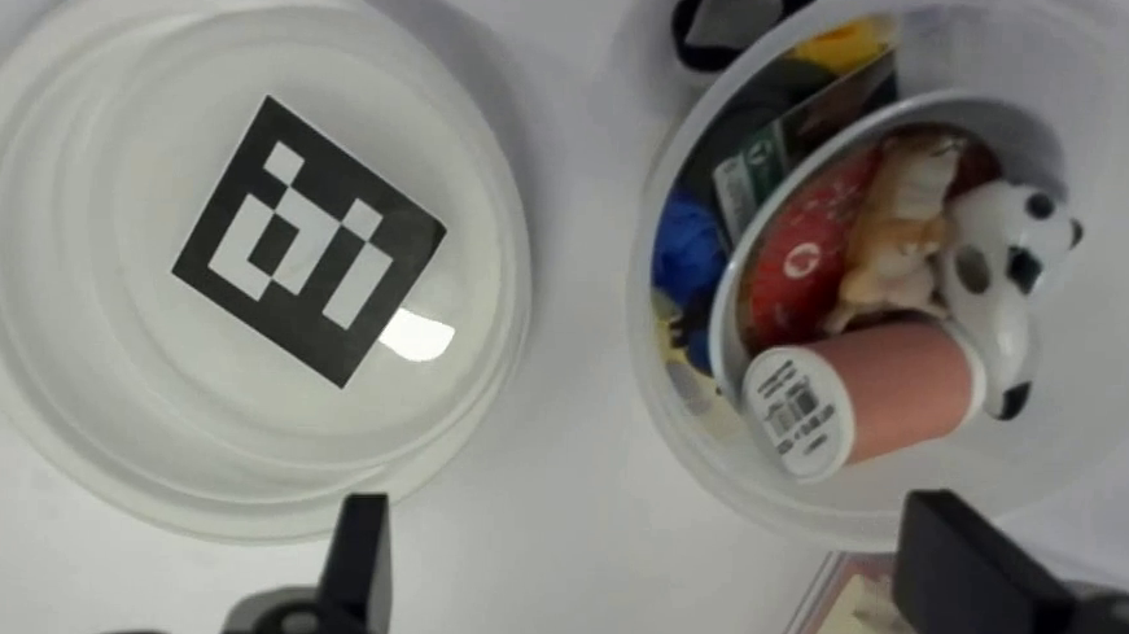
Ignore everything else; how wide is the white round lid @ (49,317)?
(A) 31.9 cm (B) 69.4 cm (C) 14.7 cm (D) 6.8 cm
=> C
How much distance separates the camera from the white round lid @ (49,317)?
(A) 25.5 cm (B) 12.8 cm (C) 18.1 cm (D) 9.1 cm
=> A
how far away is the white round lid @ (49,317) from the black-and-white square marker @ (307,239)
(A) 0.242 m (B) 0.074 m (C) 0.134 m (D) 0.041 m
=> B
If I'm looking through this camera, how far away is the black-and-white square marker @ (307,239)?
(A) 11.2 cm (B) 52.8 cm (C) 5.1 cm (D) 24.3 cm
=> D
